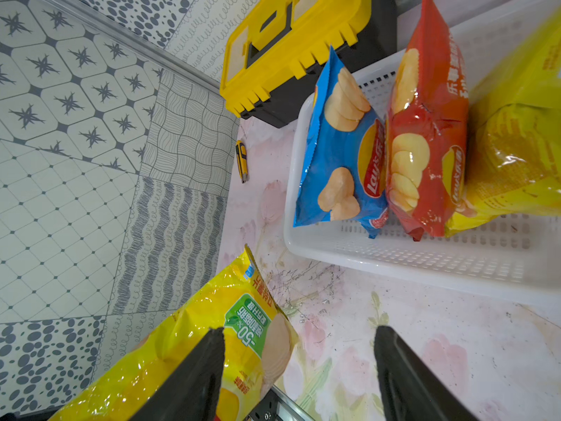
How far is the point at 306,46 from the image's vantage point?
1.175 ft

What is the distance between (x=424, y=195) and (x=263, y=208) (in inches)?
19.92

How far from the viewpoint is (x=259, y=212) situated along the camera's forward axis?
0.658m

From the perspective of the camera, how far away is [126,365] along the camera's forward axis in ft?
0.753

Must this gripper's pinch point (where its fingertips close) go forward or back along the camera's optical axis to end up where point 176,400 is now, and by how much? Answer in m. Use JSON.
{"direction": "back", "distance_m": 0.032}

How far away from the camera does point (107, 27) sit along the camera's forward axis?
62.8 centimetres

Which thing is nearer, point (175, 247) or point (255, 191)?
point (255, 191)

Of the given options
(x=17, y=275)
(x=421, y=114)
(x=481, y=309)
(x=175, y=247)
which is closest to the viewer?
(x=421, y=114)

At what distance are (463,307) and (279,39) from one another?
451mm

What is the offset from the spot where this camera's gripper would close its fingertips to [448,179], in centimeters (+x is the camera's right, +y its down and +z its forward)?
(11.6, -7.0, 6.8)

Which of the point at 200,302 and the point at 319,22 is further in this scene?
the point at 319,22

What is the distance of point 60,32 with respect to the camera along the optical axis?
1.926 feet

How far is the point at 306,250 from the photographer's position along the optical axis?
36.0 centimetres

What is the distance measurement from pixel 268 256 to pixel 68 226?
479mm

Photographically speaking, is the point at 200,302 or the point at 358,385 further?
the point at 358,385

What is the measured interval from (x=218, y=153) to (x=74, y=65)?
399 millimetres

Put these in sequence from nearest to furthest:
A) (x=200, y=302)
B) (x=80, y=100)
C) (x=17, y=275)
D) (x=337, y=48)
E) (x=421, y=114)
(x=421, y=114) < (x=200, y=302) < (x=337, y=48) < (x=17, y=275) < (x=80, y=100)

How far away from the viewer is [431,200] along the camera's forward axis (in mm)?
160

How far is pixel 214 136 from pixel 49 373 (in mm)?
706

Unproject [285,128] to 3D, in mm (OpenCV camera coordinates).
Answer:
(15, -208, 633)

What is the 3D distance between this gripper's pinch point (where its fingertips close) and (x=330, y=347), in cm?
37.8

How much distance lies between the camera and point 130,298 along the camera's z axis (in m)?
0.684

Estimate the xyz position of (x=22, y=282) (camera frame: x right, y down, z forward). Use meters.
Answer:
(-0.557, 0.146, 0.556)

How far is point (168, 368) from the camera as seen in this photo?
8.77 inches

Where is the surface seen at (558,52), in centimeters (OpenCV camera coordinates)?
(17.1, -9.0, 13.0)

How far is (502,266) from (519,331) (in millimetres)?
74

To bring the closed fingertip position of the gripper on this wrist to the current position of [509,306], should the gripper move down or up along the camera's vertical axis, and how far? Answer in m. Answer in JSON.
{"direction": "down", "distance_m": 0.054}
